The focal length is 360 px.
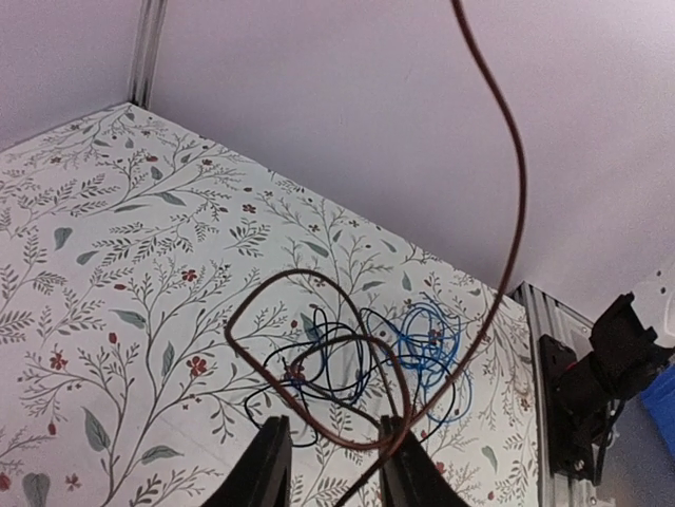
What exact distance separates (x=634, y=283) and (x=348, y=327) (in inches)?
19.74

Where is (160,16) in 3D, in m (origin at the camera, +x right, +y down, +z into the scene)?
(-0.285, -0.381, 0.460)

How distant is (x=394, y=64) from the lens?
1.377ft

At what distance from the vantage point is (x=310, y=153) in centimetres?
52.1

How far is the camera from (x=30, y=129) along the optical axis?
36.2cm

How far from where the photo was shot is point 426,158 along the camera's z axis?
0.472m

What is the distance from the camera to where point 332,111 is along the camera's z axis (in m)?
0.480

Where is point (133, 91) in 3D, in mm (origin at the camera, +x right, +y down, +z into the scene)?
(-357, -279, 530)

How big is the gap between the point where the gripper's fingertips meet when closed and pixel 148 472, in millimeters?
164

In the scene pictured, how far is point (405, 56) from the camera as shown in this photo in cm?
40.9

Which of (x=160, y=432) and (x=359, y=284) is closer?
(x=160, y=432)

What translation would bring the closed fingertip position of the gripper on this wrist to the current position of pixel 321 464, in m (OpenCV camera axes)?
(-0.009, 0.098, 0.126)

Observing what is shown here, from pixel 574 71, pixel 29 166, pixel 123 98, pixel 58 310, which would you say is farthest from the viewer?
pixel 123 98

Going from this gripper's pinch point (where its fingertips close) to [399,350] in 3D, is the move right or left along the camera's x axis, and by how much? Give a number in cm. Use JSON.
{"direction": "right", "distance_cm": 6.1}

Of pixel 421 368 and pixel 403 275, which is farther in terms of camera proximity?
pixel 403 275

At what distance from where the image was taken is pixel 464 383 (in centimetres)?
32.0

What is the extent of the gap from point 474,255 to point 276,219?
0.303m

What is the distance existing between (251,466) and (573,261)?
56.4cm

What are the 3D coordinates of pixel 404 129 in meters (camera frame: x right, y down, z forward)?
(0.095, -0.160, 0.461)

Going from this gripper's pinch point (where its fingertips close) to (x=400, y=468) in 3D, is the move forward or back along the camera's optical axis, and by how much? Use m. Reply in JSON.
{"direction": "back", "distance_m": 0.027}

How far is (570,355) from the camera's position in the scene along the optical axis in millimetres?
405

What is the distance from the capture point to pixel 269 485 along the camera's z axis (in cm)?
6.2

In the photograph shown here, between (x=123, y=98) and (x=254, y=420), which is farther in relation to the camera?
(x=123, y=98)

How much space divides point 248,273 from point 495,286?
1.300 feet

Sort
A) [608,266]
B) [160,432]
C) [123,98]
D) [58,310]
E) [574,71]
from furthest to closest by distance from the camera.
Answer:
[123,98] → [608,266] → [574,71] → [58,310] → [160,432]

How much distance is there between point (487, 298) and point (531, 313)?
83 millimetres

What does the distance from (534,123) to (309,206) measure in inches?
12.42
